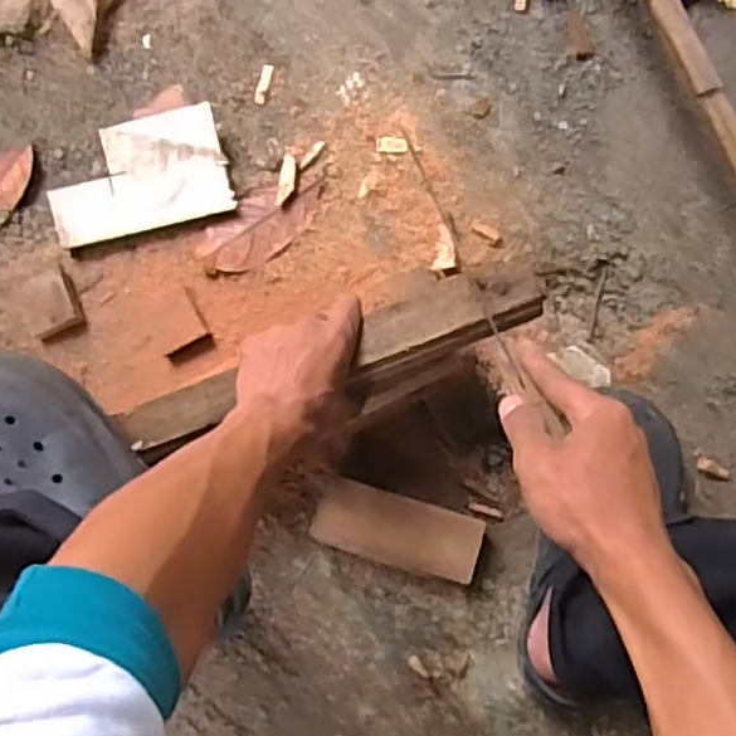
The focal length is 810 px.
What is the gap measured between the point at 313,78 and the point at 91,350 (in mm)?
346

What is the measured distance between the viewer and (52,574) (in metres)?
0.306

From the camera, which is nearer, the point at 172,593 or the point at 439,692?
the point at 172,593

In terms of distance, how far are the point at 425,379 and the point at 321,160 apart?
0.255 metres

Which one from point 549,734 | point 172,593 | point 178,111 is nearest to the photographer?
point 172,593

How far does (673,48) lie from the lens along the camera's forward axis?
0.690 m

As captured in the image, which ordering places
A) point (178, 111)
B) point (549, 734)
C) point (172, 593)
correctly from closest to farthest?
1. point (172, 593)
2. point (549, 734)
3. point (178, 111)

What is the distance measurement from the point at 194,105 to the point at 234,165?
6.5 cm

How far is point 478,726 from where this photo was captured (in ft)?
2.367

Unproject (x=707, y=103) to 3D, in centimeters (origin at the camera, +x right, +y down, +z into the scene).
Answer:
(28.3, -21.7, 68.2)

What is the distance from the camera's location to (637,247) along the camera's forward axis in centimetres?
75.9

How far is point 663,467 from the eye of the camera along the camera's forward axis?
0.678 meters

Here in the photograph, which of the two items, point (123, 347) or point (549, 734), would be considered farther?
point (123, 347)

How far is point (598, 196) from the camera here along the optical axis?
763 millimetres

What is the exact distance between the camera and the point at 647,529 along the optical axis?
0.391m

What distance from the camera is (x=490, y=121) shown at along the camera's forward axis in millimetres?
785

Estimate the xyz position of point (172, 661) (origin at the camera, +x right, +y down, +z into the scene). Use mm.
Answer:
(-76, 116, 312)

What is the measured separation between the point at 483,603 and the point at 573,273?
0.320 m

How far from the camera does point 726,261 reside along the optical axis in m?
0.738

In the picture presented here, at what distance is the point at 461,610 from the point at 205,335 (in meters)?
0.354

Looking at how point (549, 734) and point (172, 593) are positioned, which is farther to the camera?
point (549, 734)

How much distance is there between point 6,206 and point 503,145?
1.658 feet

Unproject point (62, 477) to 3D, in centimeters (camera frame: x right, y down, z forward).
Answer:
(-21.3, 7.8, 56.7)
